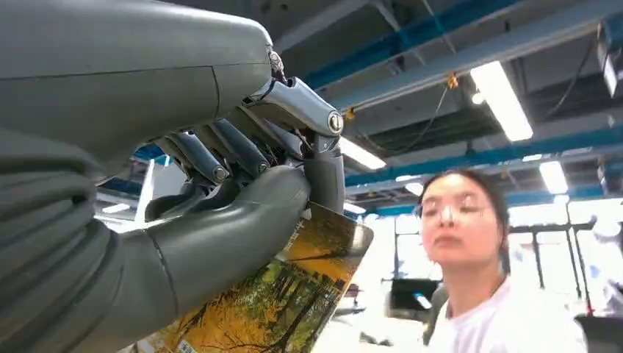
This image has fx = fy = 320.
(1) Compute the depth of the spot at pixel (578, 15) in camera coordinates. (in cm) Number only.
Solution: 177.8
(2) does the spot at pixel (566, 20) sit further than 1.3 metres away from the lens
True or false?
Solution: true
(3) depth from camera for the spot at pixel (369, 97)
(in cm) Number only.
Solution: 259.8
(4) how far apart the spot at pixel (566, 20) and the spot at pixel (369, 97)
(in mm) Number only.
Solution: 1307
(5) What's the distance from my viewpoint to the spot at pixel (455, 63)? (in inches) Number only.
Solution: 86.6
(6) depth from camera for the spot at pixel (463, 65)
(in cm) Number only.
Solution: 215.1
